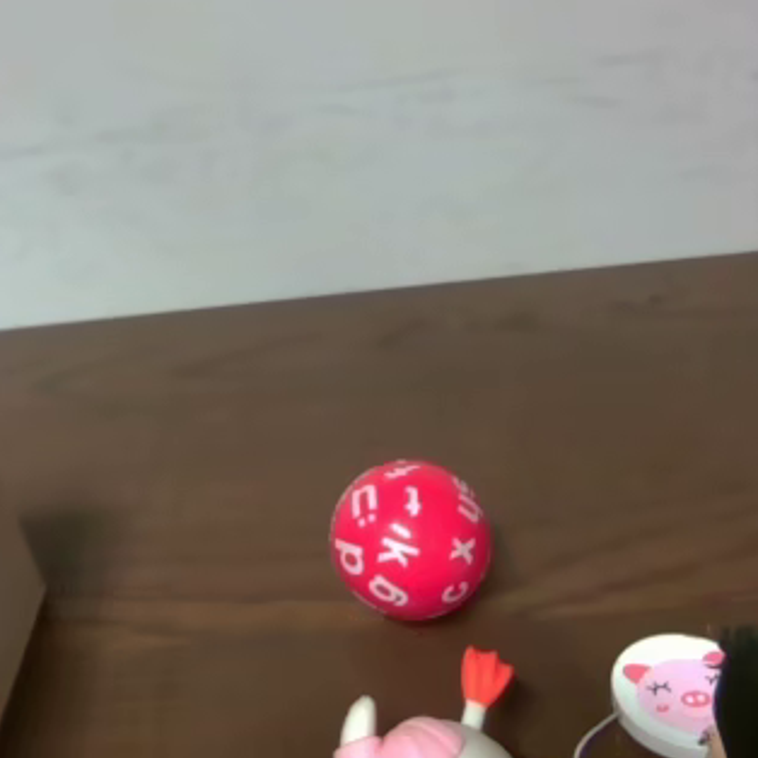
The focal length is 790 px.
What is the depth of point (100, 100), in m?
0.546
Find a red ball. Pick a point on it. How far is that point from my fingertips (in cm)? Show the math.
Where the fingertips would meet: at (336, 682), depth ≈ 9.5 cm
Red ball: at (411, 529), depth ≈ 28.4 cm
Forward = object depth - fingertip depth = 28.4 - 9.5 = 18.9 cm
Right of the fingertips ≈ 2.7 cm
Down from the fingertips ≈ 1.4 cm
Straight-line distance = sqrt(forward^2 + right^2 + down^2) = sqrt(18.9^2 + 2.7^2 + 1.4^2) = 19.1 cm
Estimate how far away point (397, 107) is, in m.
0.544
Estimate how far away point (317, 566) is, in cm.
35.6
